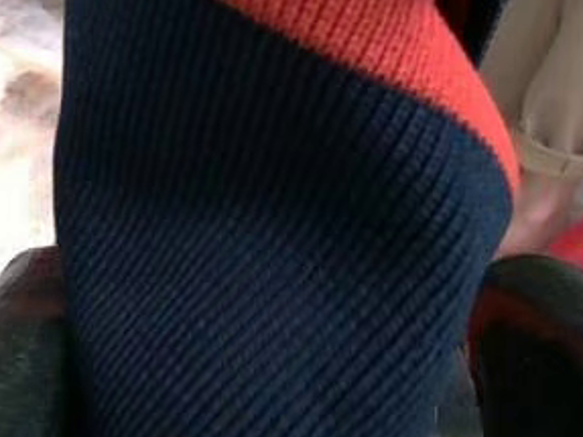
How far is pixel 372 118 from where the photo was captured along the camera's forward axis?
6.3 centimetres

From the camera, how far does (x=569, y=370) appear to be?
75 millimetres

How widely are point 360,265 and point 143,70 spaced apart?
0.03m

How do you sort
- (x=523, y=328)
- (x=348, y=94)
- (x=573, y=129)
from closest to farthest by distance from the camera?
(x=348, y=94), (x=523, y=328), (x=573, y=129)

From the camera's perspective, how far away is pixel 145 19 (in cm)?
6.8

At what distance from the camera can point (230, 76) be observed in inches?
2.64

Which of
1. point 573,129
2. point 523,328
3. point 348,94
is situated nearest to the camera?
point 348,94

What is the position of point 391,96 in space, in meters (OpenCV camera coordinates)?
(0.008, -0.009, 0.064)

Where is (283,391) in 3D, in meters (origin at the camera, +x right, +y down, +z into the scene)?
(-0.001, 0.014, 0.066)

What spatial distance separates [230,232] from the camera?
2.68 inches

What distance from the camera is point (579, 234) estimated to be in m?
0.97

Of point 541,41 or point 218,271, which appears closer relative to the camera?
point 218,271

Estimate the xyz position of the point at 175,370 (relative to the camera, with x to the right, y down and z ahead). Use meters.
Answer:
(-0.010, 0.013, 0.067)

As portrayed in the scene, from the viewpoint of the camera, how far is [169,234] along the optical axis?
0.07 m

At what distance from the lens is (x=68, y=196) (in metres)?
0.08

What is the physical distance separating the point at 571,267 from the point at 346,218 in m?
0.04

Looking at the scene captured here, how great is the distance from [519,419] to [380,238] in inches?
1.17

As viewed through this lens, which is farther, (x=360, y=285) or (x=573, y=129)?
(x=573, y=129)

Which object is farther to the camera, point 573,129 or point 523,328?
point 573,129

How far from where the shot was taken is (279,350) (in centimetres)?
6.6

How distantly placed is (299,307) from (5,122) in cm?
100.7
